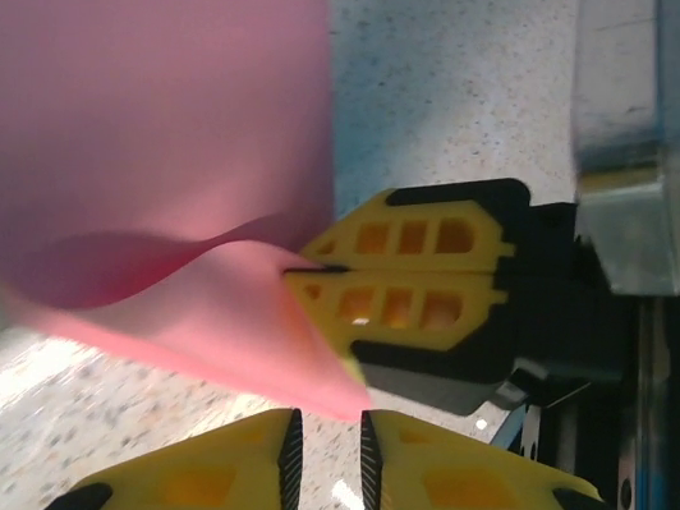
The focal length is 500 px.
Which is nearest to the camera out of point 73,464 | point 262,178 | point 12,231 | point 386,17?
point 12,231

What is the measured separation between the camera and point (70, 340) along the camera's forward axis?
107 millimetres

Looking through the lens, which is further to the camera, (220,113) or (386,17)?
(386,17)

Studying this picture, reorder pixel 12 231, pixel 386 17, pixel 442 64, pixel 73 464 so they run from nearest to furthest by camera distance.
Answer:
pixel 12 231 < pixel 73 464 < pixel 386 17 < pixel 442 64

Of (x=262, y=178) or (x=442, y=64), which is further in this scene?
(x=442, y=64)

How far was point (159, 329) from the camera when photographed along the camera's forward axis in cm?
11.9

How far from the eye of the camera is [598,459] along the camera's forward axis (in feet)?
0.38

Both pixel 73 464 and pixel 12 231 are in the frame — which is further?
pixel 73 464

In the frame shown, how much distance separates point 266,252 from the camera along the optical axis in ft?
0.47

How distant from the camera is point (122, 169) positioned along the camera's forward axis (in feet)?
0.35

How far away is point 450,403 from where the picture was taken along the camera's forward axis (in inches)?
5.11

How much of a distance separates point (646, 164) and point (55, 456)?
0.412ft

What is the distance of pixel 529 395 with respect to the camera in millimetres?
131

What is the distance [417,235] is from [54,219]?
88 mm

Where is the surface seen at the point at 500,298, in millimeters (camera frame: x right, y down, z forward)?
(36, 10, 114)

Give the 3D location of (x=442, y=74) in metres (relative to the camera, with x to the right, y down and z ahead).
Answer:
(0.041, -0.071, 0.197)

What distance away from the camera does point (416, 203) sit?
5.38 inches

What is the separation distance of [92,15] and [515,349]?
110 millimetres

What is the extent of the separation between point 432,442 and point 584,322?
0.05 metres

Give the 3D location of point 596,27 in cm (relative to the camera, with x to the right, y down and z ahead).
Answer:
(3.3, -2.9, 6.4)

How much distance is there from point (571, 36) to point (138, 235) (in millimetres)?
289

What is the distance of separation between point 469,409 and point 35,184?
0.11 metres

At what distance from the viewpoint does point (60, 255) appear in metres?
0.10
